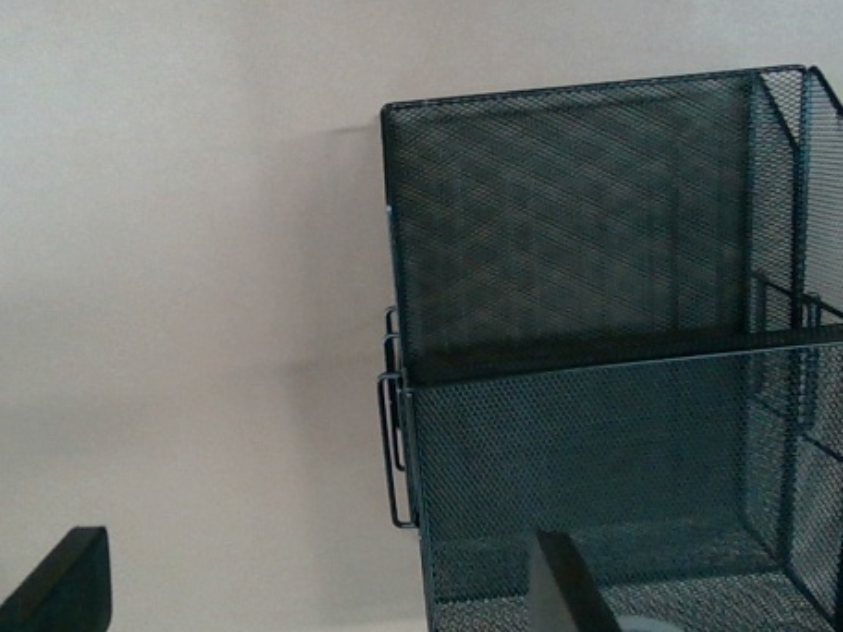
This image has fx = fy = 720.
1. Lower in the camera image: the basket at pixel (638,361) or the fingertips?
the fingertips
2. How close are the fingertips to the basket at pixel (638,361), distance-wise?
around 22.3 centimetres
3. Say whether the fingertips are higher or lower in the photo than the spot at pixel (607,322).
lower
